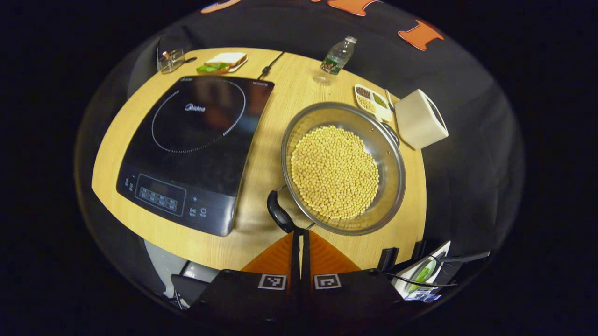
Prompt: How do the spot at (420, 136) and the spot at (252, 196) compare, which is closer to the camera?
Response: The spot at (252, 196).

Prompt: What depth does the camera see the spot at (388, 87) at?
Response: 51.7 cm.

Prompt: Along the camera's depth axis, how much farther is the spot at (345, 115) than the spot at (195, 167)?
Response: 9.8 cm.

Prompt: Can you tell how far the spot at (391, 202) is from the camera?
Response: 25.0 cm.

Prompt: the depth at the spot at (279, 157)?
Response: 27.8 cm.

